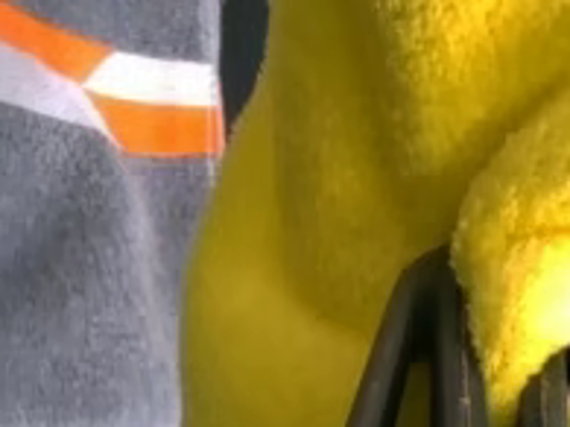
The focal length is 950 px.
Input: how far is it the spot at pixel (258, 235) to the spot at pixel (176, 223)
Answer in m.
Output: Approx. 0.156 meters
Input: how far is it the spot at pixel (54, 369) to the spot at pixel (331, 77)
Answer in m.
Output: Approx. 0.150 meters
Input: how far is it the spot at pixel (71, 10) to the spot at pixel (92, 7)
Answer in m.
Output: Approx. 0.008 meters
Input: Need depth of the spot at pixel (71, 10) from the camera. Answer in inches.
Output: Approx. 10.4 inches
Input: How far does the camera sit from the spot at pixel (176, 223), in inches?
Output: Approx. 11.7 inches
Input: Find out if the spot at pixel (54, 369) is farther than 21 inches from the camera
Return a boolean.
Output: False
